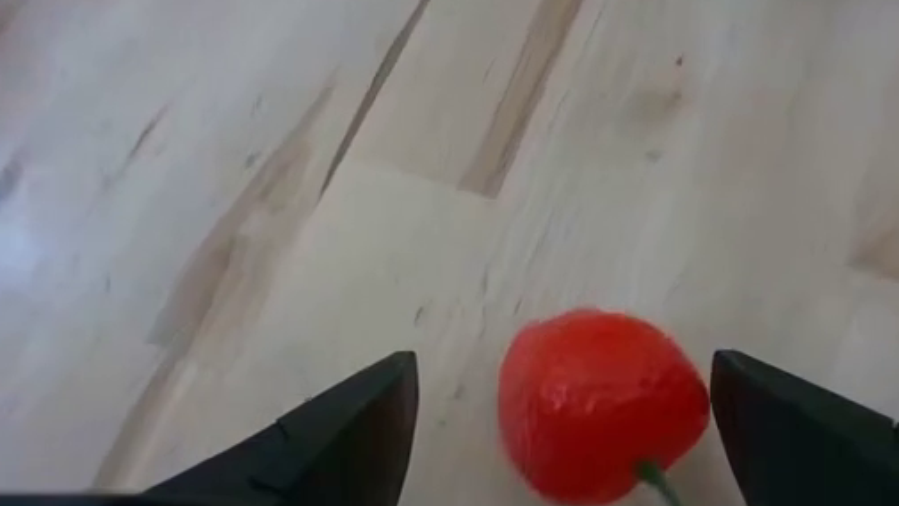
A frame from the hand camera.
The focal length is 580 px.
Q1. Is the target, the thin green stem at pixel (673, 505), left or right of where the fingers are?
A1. right

